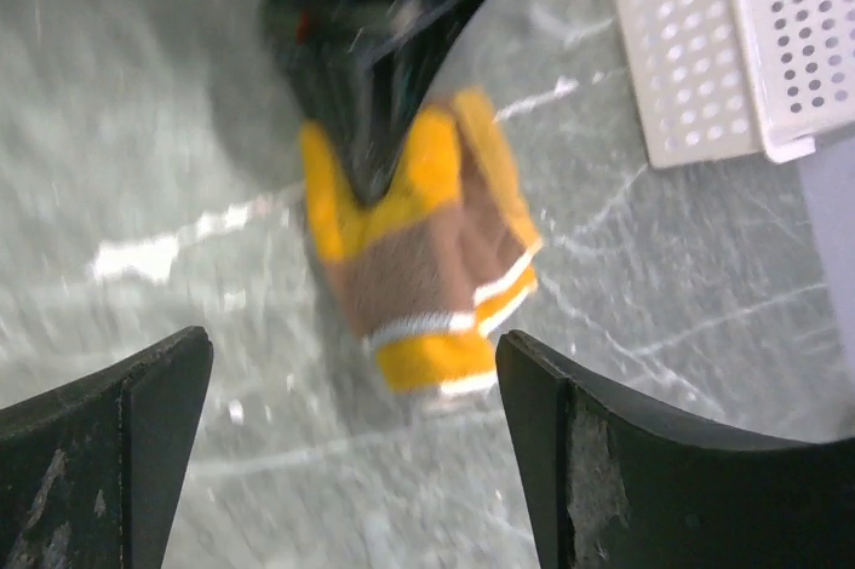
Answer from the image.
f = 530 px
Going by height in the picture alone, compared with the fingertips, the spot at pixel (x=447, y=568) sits lower.
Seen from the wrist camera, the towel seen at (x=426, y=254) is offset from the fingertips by 2.9 cm to the right.
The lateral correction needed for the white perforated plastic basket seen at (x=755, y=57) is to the right.
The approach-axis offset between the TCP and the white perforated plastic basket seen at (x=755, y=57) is 22.6 cm.
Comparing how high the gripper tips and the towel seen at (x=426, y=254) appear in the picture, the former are lower.
